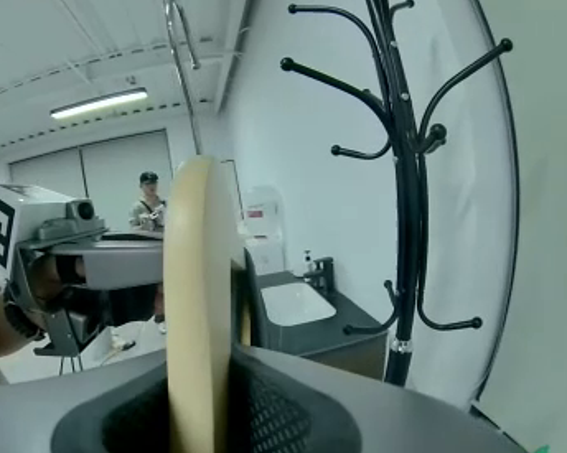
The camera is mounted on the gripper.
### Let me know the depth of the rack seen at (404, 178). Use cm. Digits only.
42.9

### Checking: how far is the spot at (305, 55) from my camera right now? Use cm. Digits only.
118.7

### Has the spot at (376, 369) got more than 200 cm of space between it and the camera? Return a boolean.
false

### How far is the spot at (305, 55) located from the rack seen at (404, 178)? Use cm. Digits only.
111.1

